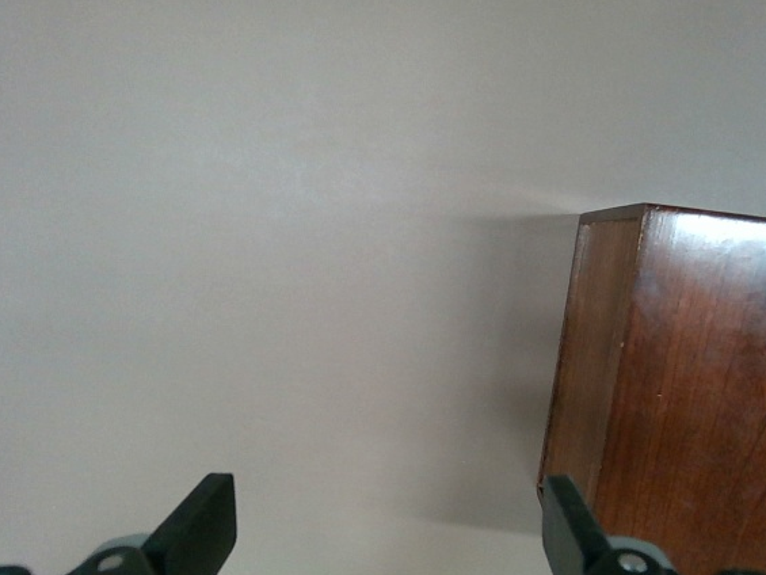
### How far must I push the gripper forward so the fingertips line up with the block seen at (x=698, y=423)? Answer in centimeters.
25.8 centimeters more.

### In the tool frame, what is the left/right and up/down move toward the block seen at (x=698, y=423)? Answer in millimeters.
To line the gripper up with the block seen at (x=698, y=423) in its own frame, it should move 236 millimeters right and 58 millimeters down.

